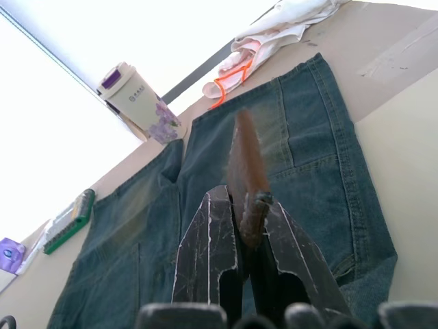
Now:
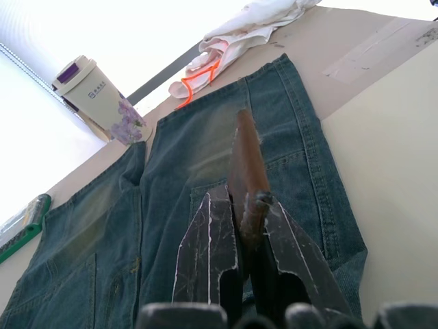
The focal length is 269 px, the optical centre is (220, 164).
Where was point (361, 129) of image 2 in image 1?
[396, 134]
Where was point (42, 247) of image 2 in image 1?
[92, 234]
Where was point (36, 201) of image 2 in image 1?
[82, 196]
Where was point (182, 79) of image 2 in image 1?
[215, 80]
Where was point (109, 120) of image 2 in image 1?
[147, 121]
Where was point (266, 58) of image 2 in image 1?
[299, 58]
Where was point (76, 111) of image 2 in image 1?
[118, 113]
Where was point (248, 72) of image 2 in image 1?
[282, 73]
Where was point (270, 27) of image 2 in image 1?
[303, 24]
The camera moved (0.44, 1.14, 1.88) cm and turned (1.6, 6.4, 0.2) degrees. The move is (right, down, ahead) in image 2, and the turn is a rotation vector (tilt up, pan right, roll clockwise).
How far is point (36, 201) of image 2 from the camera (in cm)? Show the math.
Same point in image 1: (82, 196)
Lens distortion: small
Without the rotation = (82, 196) rotated by (-1.6, -6.4, -0.2) degrees = (41, 207)
Disparity in y = 207 - 201 = 6 px, too small to triangulate
Depth ~ 62.5 cm
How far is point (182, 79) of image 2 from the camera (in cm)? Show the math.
Same point in image 1: (215, 80)
Lens distortion: small
Without the rotation = (215, 80) rotated by (-1.6, -6.4, -0.2) degrees = (185, 88)
Disparity in y = 88 - 79 = 9 px, too small to triangulate
Depth ~ 57.9 cm
